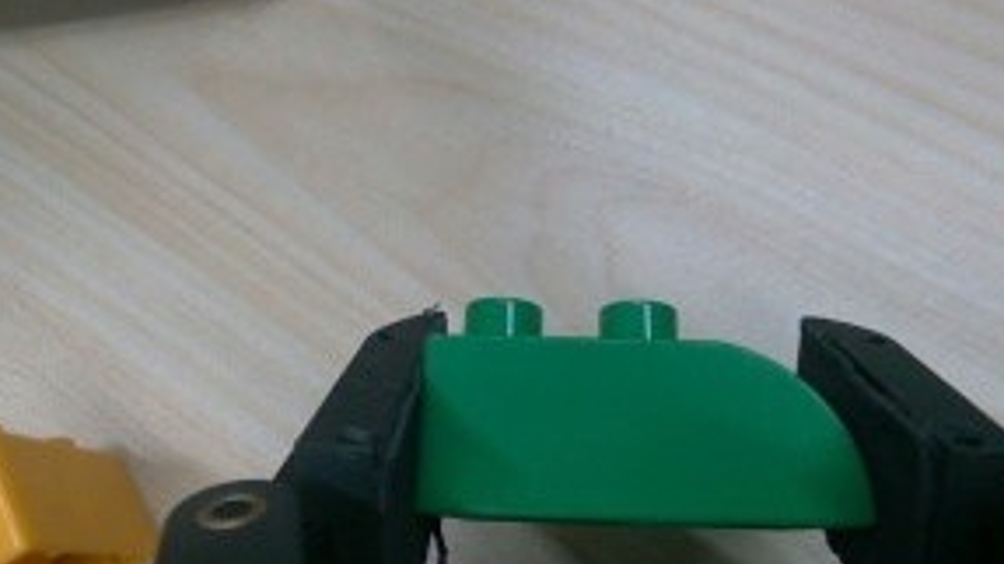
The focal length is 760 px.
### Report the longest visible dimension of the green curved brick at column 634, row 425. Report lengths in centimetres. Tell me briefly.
Taking its longest dimension, the green curved brick at column 634, row 425 measures about 4.4 cm.

